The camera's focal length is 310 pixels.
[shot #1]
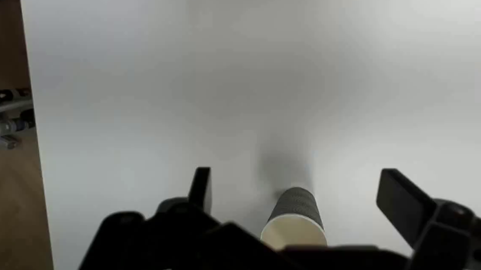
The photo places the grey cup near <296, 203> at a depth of 43.1 centimeters.
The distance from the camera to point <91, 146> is 57.2 centimeters.
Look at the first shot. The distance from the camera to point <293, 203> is 43.1 centimeters.
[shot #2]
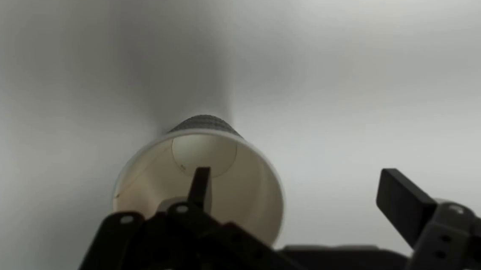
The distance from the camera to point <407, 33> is 26.3 centimeters.
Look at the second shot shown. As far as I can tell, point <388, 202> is 15.0 centimeters from the camera.
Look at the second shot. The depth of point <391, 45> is 26.4 centimeters.
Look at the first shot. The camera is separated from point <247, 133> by 50.6 centimeters.
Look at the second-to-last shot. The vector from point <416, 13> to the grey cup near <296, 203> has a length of 30.1 centimeters.
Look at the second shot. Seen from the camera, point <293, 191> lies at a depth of 28.6 centimeters.
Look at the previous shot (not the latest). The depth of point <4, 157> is 172.5 centimeters.
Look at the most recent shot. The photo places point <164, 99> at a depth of 25.5 centimeters.
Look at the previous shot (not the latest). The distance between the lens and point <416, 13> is 42.0 centimeters.
